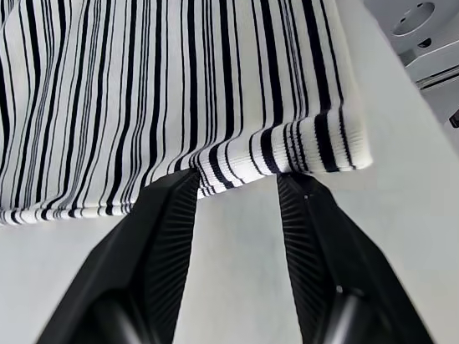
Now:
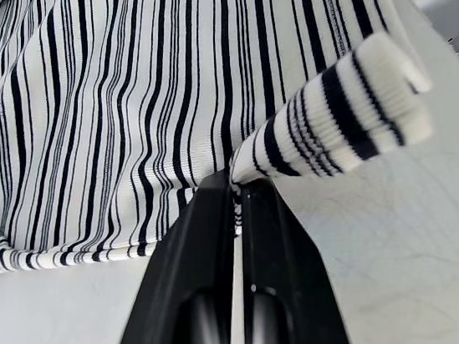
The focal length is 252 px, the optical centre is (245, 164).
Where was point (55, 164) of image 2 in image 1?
[37, 131]
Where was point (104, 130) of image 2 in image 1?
[81, 101]
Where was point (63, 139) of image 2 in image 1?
[44, 109]
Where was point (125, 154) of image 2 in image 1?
[100, 125]
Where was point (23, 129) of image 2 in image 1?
[6, 99]
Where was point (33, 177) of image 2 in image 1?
[17, 143]
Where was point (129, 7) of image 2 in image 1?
out of view
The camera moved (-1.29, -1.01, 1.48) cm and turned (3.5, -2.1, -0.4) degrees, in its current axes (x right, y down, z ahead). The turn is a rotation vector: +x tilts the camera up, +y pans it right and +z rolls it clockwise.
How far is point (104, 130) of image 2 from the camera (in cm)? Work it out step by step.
In image 1: (81, 101)
Lens distortion: small
Without the rotation = (81, 101) rotated by (-3.5, 2.1, 0.4) degrees = (96, 117)
Shift in y = 117 - 130 = -13 px
Pixels from centre = 117 - 164 = -47 px
Depth = (focal length * move down - pixels from centre * move ahead) / shift = (252 * (-1.01) - (-47) * 1.48) / (-13) = (-254.52 - (-69.56)) / (-13) = -184.96 / (-13) = 14.2 cm
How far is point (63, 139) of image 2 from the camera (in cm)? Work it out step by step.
In image 1: (44, 109)
Lens distortion: small
Without the rotation = (44, 109) rotated by (-3.5, 2.1, 0.4) degrees = (61, 125)
Shift in y = 125 - 139 = -14 px
Pixels from centre = 125 - 164 = -39 px
Depth = (focal length * move down - pixels from centre * move ahead) / shift = (252 * (-1.01) - (-39) * 1.48) / (-14) = (-254.52 - (-57.72)) / (-14) = -196.8 / (-14) = 14.1 cm
